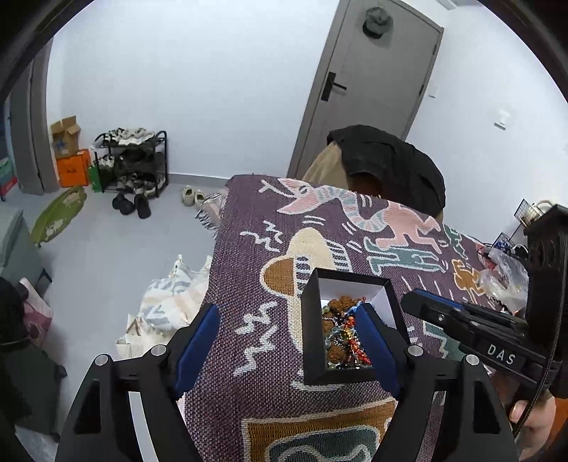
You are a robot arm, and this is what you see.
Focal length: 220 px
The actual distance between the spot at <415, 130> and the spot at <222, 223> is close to 70 inches.
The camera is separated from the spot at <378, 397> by 8 inches.
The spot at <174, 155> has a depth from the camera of 59 inches.
